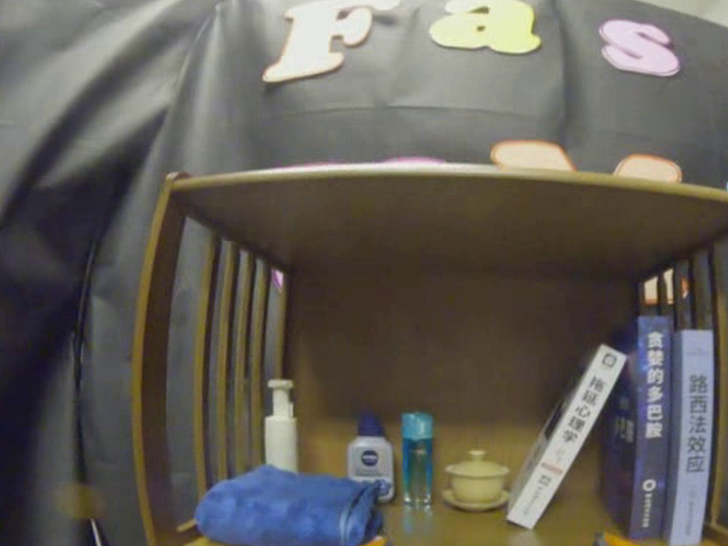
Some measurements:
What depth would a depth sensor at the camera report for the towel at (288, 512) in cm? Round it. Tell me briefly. Approximately 38 cm.
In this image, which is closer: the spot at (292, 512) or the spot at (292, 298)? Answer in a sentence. The spot at (292, 512) sits closer.
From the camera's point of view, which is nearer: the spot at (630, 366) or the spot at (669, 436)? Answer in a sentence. The spot at (669, 436) is in front.
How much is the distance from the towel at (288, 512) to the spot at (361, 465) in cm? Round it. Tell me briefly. Roughly 21 cm in a straight line.
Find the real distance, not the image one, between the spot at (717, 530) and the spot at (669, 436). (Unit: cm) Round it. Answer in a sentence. That's roughly 13 cm.
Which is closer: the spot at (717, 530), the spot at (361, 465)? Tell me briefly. The spot at (717, 530), it seems.
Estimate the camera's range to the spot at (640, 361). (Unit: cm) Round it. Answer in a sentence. That's 40 cm.
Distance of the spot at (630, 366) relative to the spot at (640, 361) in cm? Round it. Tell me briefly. About 3 cm apart.
